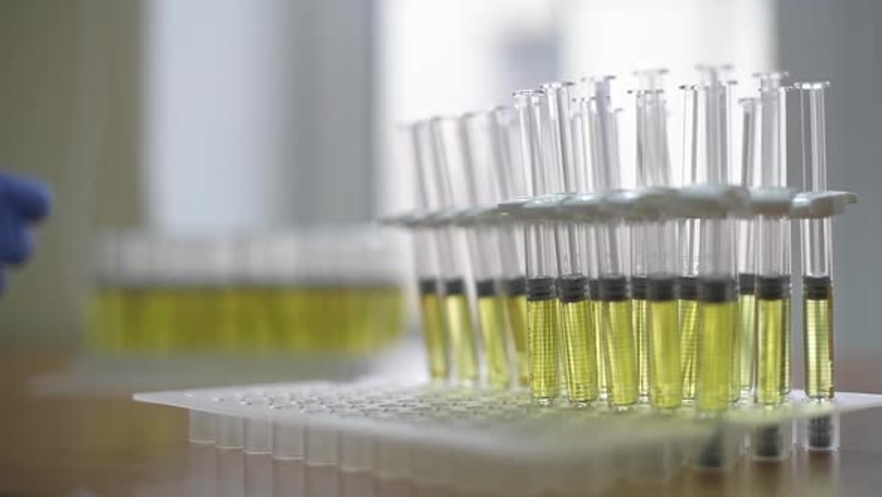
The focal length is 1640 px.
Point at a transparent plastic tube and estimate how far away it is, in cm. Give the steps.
Pixel: (816, 271)
Endpoints: (813, 83), (822, 448)
Span in pixels = sqrt((822 - 813)^2 + (448 - 83)^2) = 365 px
Actual span: about 10.1 cm
Distance from the camera = focal length * actual span / span in pixels = 1640 * 10.1 / 365 = 45.4 cm
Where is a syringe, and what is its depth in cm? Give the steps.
Pixel: (773, 273)
Endpoints: (773, 72), (773, 458)
Span in pixels = 458 - 72 = 386 px
Actual span: about 10.5 cm
Distance from the camera = focal length * actual span / span in pixels = 1640 * 10.5 / 386 = 44.6 cm
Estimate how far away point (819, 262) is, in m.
0.454
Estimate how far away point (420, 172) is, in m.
0.544
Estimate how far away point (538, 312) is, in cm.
46.1
